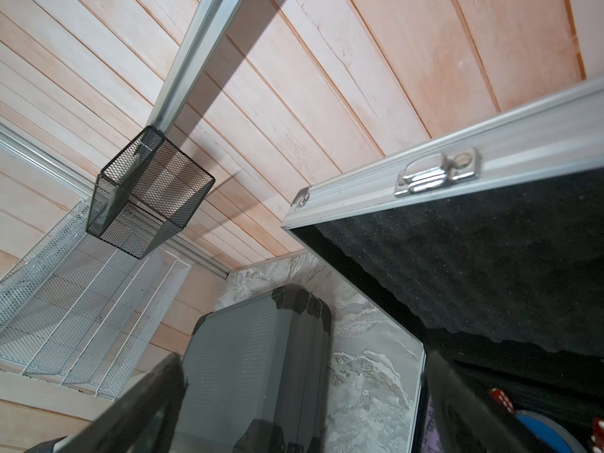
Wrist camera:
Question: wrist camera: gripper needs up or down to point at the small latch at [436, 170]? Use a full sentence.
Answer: Shift up, then it points at the small latch at [436, 170].

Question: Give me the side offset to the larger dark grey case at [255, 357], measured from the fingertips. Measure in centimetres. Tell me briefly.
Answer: Estimate: 7.4 cm left.

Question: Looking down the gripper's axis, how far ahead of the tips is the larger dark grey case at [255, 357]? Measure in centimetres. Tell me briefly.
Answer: 17.5 cm ahead.

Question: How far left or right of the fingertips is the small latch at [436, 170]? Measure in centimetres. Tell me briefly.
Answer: I'd say 5.9 cm right.

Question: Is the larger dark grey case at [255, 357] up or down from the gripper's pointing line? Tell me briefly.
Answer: Shift down.

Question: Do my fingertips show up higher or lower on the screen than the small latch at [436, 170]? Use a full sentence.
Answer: The fingertips are lower in the picture.

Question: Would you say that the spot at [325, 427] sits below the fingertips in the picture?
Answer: Yes.

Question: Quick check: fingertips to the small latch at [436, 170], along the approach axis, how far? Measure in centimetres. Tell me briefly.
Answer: Around 5.3 cm forward.

